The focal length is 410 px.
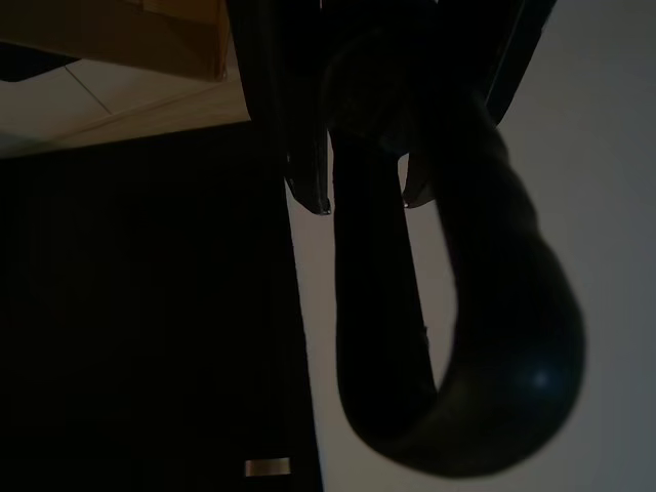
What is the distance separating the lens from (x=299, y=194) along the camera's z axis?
0.269ft

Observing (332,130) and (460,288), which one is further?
(332,130)

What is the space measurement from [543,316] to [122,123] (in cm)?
81.7

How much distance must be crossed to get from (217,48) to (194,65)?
1.77 inches

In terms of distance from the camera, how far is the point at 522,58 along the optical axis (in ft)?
0.216

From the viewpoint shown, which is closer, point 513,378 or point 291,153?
point 513,378

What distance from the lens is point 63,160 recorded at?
2.422 feet

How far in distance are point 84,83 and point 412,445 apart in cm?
75.5

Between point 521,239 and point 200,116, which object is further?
point 200,116

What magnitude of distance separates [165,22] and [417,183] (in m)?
0.563

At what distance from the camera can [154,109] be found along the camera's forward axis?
2.273 feet

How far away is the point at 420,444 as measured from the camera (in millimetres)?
55

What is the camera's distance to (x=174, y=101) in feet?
2.242

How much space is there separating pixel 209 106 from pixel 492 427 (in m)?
0.746

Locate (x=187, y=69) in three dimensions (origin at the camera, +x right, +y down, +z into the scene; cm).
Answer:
(-17.9, -22.3, 48.8)

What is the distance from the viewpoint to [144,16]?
0.496 metres

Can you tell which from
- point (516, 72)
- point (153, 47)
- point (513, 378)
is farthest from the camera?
point (153, 47)

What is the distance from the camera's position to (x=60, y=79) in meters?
0.612

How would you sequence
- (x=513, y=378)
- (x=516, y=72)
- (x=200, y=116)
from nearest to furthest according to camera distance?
(x=513, y=378)
(x=516, y=72)
(x=200, y=116)

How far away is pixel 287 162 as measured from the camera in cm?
7.5

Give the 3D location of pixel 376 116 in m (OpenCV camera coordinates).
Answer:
(0.007, -0.022, 0.067)

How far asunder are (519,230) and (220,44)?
0.566 meters

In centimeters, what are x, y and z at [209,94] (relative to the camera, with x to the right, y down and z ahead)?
(-21.0, -26.6, 67.9)
